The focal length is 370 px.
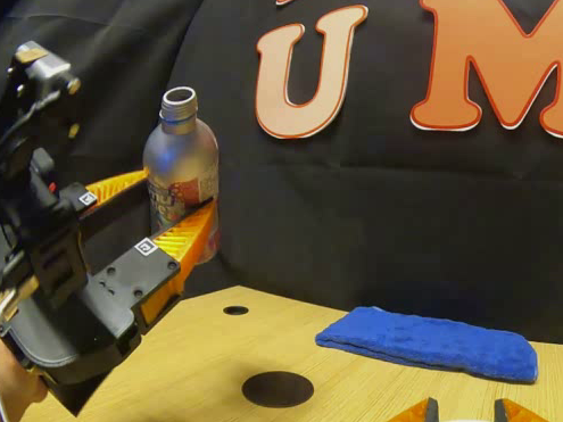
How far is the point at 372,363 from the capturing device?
51.7cm

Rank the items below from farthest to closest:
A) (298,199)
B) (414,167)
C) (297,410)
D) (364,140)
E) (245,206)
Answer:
(245,206)
(298,199)
(364,140)
(414,167)
(297,410)

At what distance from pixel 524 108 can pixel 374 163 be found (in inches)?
11.66

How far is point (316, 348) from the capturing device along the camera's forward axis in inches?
23.31

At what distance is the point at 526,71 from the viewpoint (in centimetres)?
44.5

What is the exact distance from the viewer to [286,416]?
39.5cm

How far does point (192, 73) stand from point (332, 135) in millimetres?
627

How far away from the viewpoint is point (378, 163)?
0.660 m

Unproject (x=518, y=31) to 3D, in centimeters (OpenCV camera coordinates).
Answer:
(33.8, -35.8, 44.5)

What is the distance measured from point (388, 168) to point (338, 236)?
0.193 metres

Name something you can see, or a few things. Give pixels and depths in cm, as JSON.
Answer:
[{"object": "coaster", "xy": [278, 389], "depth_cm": 46.1}, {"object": "tabletop", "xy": [207, 418], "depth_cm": 39.5}, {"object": "blue cloth", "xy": [427, 344], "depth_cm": 51.3}]

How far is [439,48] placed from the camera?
551mm

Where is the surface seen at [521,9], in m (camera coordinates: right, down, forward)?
(0.342, -0.411, 0.436)

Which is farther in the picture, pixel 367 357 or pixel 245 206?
pixel 245 206

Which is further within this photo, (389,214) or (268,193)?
(268,193)

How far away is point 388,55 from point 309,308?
62.2 cm

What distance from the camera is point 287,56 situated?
817mm

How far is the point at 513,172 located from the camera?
0.483 m
